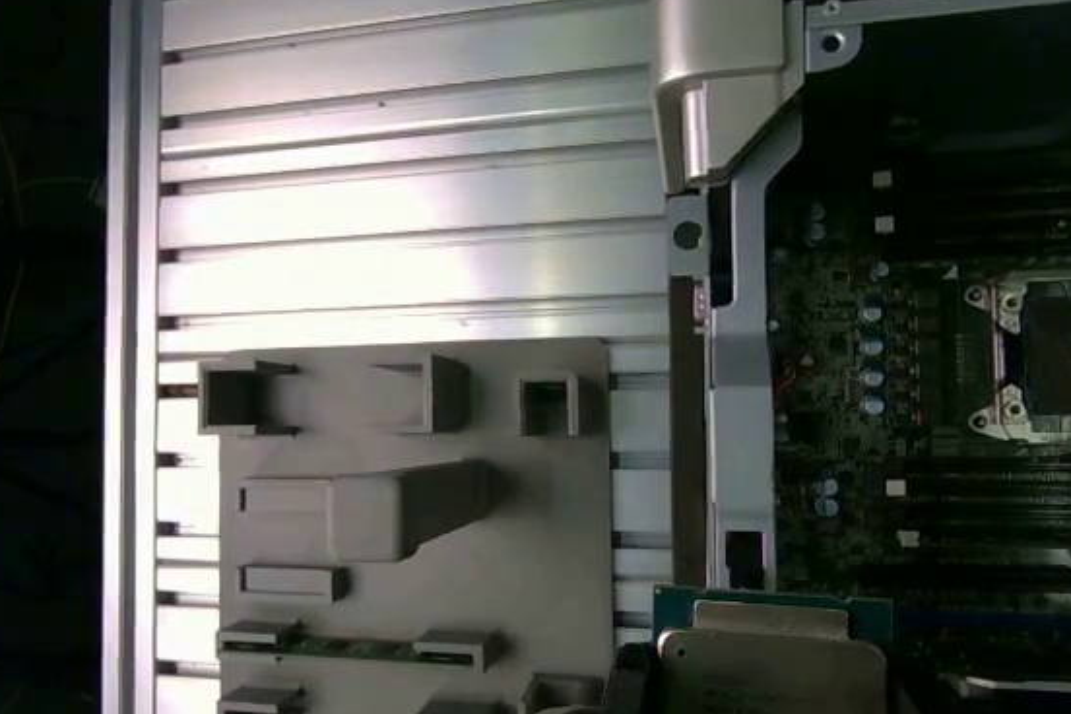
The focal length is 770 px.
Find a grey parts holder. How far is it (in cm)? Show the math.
Location: (513, 596)
Endpoints: (222, 543), (610, 535)
Span in pixels = sqrt((610 - 222)^2 + (543 - 535)^2) = 388 px
Actual span ≈ 21.6 cm
Depth = focal length * actual span / span in pixels = 770 * 21.6 / 388 = 42.9 cm
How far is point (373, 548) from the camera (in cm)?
26.1
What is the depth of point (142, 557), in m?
0.444
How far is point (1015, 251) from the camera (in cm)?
33.4
